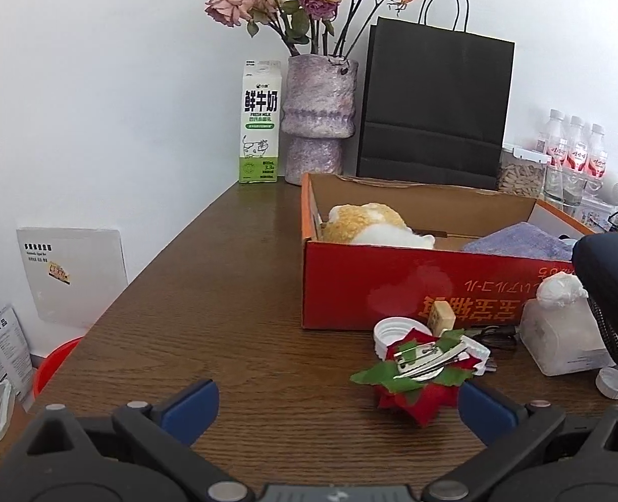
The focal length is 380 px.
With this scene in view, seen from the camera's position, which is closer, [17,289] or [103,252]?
[103,252]

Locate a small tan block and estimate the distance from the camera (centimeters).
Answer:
(441, 315), 24.9 centimeters

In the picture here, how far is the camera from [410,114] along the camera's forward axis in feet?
2.022

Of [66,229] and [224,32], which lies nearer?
[224,32]

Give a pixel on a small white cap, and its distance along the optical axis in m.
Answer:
(613, 384), 0.202 m

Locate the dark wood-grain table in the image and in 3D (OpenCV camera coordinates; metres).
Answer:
(221,304), at (-0.074, 0.044, 0.309)

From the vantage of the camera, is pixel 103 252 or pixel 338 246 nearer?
pixel 338 246

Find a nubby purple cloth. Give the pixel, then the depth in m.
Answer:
(518, 243), 0.382 m

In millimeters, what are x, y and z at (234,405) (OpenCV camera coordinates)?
(-46, 90, 207)

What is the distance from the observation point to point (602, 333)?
0.205 m

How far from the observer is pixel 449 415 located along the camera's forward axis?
0.660ft

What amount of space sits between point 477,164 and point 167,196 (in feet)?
2.186

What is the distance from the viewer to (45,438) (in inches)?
2.66

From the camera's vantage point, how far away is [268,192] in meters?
0.638

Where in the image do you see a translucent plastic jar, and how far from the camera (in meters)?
(559, 340), 0.213 meters

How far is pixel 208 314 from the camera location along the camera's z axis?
0.296 metres

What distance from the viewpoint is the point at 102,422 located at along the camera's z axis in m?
0.083

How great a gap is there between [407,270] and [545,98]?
2.266 feet

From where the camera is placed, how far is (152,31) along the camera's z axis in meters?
0.687

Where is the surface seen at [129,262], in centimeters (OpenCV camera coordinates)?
(-47.4, 2.0, 91.8)

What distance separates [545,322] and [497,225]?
0.915 feet

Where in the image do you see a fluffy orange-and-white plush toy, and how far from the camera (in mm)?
(368, 220), 346 mm

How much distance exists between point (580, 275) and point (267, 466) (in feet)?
0.635
